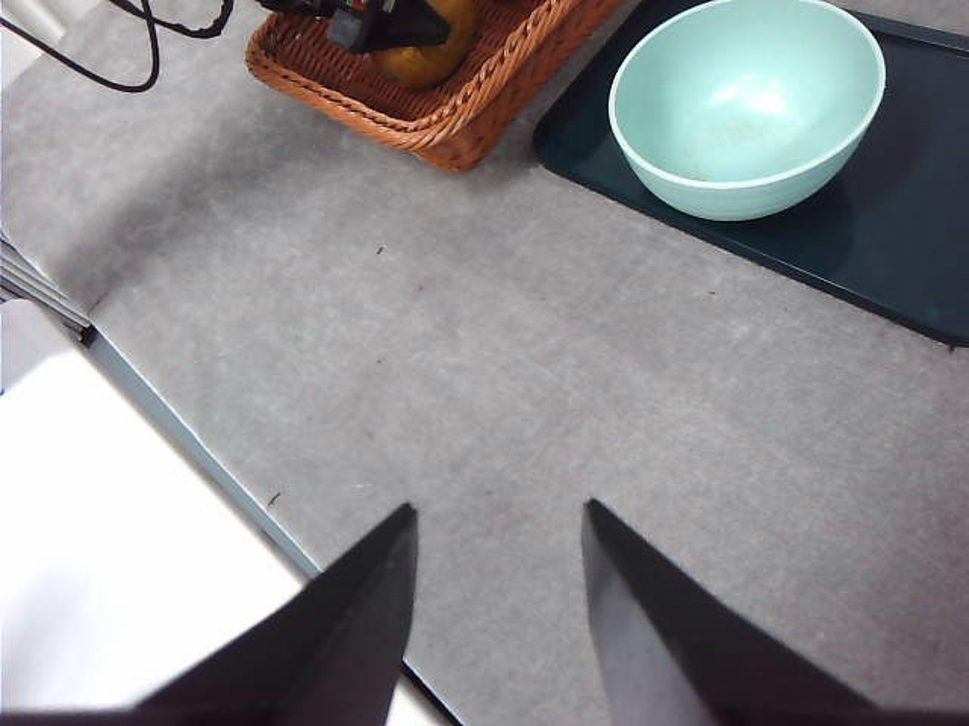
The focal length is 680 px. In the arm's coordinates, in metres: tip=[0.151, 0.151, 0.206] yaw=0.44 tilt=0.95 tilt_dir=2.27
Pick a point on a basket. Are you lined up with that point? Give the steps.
Basket: pixel (451, 121)
Where the gripper would land if lowered vertically: (650, 659)
Gap right in the picture ≈ -0.064 m
Gap up in the picture ≈ 0.253 m
Picture right, in the arm's axes = (cos(yaw), sin(yaw)) = (cos(0.44), sin(0.44)) = (0.905, 0.426)
Picture up, in the arm's axes = (-sin(yaw), cos(yaw)) = (-0.426, 0.905)
Move = gap right × picture right + gap up × picture up = -0.064 × (0.905, 0.426) + 0.253 × (-0.426, 0.905) = (-0.166, 0.202) m
New position = tip + move = (0.151, 0.151) + (-0.166, 0.202) = (-0.015, 0.353) m
Distance to move = √((-0.166)² + 0.202²) = 0.261 m
Lined up (within 0.02 m)? 0.261 ≥ 0.02, so no
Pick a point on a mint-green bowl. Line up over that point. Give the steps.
Mint-green bowl: pixel (742, 105)
Where the gripper would land if lowered vertically: (650, 659)
Gap right in the picture ≈ 0.082 m
Gap up in the picture ≈ 0.271 m
Picture right, in the arm's axes = (cos(yaw), sin(yaw)) = (cos(0.44), sin(0.44)) = (0.905, 0.426)
Picture up, in the arm's axes = (-sin(yaw), cos(yaw)) = (-0.426, 0.905)
Move = gap right × picture right + gap up × picture up = 0.082 × (0.905, 0.426) + 0.271 × (-0.426, 0.905) = (-0.041, 0.280) m
New position = tip + move = (0.151, 0.151) + (-0.041, 0.280) = (0.110, 0.431) m
Distance to move = √((-0.041)² + 0.280²) = 0.283 m
Lined up to begin with (within 0.02 m)? 0.283 ≥ 0.02, so no
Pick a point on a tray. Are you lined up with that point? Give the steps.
Tray: pixel (880, 241)
Where the gripper would land if lowered vertically: (650, 659)
Gap right in the picture ≈ 0.127 m
Gap up in the picture ≈ 0.176 m
Picture right, in the arm's axes = (cos(yaw), sin(yaw)) = (cos(0.44), sin(0.44)) = (0.905, 0.426)
Picture up, in the arm's axes = (-sin(yaw), cos(yaw)) = (-0.426, 0.905)
Move = gap right × picture right + gap up × picture up = 0.127 × (0.905, 0.426) + 0.176 × (-0.426, 0.905) = (0.040, 0.213) m
New position = tip + move = (0.151, 0.151) + (0.040, 0.213) = (0.191, 0.364) m
Distance to move = √(0.040² + 0.213²) = 0.217 m
Lined up (within 0.02 m)? 0.217 ≥ 0.02, so no
